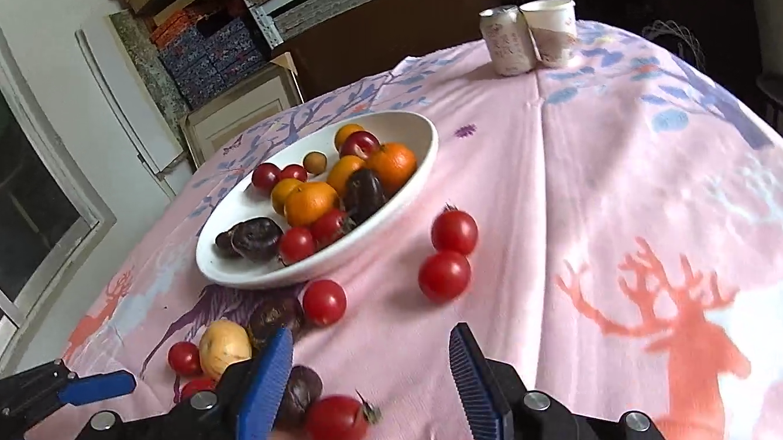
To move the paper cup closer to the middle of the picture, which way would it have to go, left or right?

left

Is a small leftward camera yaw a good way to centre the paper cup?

no

